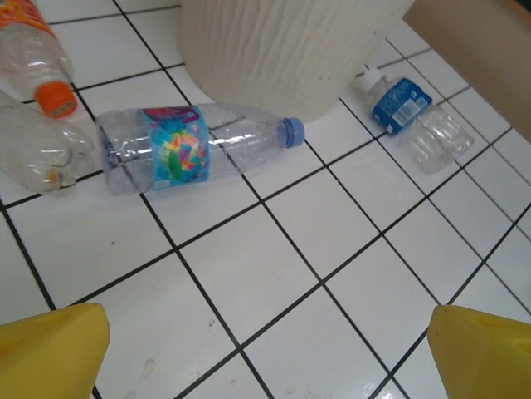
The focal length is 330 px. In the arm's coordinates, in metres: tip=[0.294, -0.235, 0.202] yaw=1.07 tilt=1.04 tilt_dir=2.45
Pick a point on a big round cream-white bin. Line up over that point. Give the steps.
Big round cream-white bin: at (283, 57)
Going straight down, the gripper lands at: (190, 370)
Error right in the picture ≈ 0.039 m
Error up in the picture ≈ 0.240 m
Picture right, in the arm's axes = (cos(yaw), sin(yaw)) = (cos(1.07), sin(1.07)) = (0.480, 0.877)
Picture up, in the arm's axes = (-sin(yaw), cos(yaw)) = (-0.877, 0.480)
Move = error right × picture right + error up × picture up = 0.039 × (0.480, 0.877) + 0.240 × (-0.877, 0.480) = (-0.192, 0.149) m
Target = tip + move = (0.294, -0.235) + (-0.192, 0.149) = (0.102, -0.086) m
Length of the move = √((-0.192)² + 0.149²) = 0.243 m
Lined up before moving (within 0.02 m)? 0.243 ≥ 0.02, so no
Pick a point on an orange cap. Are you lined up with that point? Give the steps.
Orange cap: at (54, 96)
Going straight down, the gripper lands at: (190, 370)
Error right in the picture ≈ -0.151 m
Error up in the picture ≈ 0.211 m
Picture right, in the arm's axes = (cos(yaw), sin(yaw)) = (cos(1.07), sin(1.07)) = (0.480, 0.877)
Picture up, in the arm's axes = (-sin(yaw), cos(yaw)) = (-0.877, 0.480)
Move = error right × picture right + error up × picture up = -0.151 × (0.480, 0.877) + 0.211 × (-0.877, 0.480) = (-0.258, -0.031) m
Target = tip + move = (0.294, -0.235) + (-0.258, -0.031) = (0.036, -0.266) m
Length of the move = √((-0.258)² + (-0.031)²) = 0.260 m
Lined up (within 0.02 m)? 0.260 ≥ 0.02, so no
